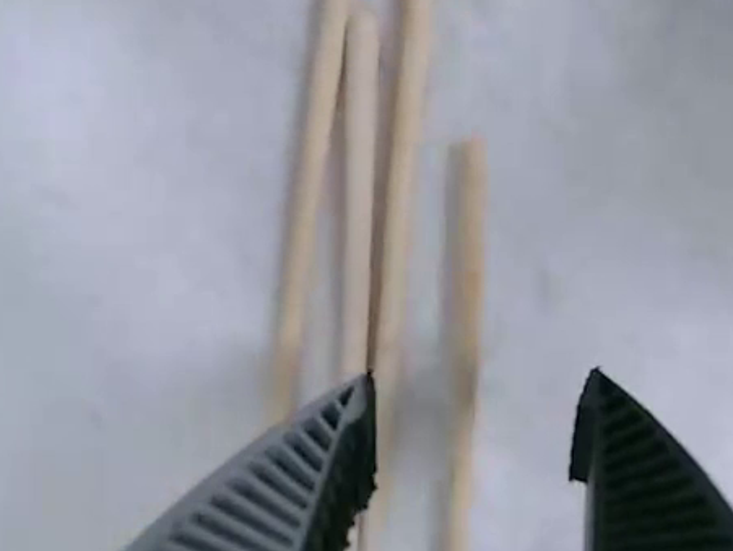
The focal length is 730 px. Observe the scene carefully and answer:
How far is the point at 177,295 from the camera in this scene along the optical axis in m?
0.163

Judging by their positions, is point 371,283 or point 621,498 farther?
point 371,283

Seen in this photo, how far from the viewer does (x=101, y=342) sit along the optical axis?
0.169 metres

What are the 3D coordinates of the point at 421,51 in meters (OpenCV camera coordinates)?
(0.010, -0.042, 0.136)

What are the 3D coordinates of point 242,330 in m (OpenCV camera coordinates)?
(-0.027, 0.012, 0.165)

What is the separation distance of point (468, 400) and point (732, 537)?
0.083m

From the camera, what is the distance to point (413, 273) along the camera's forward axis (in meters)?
0.155

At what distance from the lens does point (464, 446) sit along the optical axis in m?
0.170

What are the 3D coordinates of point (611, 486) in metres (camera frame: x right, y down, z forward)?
(0.033, 0.028, 0.097)

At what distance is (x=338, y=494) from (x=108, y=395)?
0.089 meters

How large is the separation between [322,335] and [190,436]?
4.3cm

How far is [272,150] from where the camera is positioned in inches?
5.81

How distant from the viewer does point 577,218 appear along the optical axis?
14.6cm

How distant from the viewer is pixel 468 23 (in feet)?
0.440

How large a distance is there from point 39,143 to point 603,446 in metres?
0.121

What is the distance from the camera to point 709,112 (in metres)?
0.136

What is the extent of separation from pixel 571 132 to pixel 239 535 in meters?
0.094

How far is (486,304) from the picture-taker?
156mm

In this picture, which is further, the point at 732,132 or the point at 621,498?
the point at 732,132

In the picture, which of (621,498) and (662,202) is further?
(662,202)

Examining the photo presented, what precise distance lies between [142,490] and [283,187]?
0.286ft
